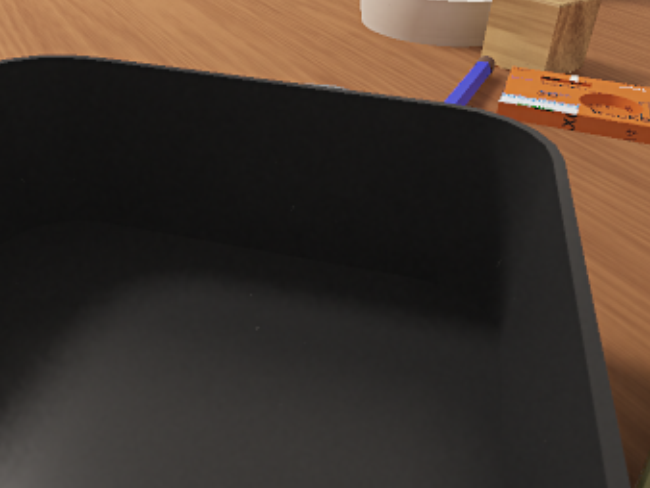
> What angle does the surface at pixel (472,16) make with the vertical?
~8°
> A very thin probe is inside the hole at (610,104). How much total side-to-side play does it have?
~3.0cm
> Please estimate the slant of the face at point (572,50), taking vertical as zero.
~0°
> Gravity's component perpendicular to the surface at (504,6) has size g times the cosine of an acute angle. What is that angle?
~90°
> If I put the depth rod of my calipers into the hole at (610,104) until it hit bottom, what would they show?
~0.6cm
